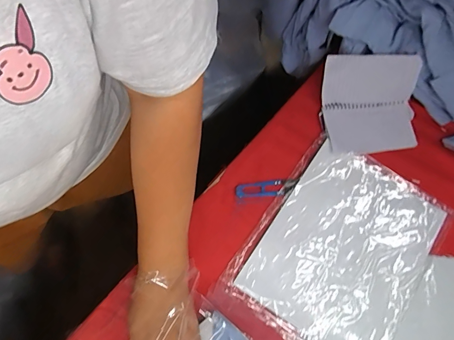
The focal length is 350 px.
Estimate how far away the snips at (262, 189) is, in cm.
51.2
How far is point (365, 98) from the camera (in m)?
0.507
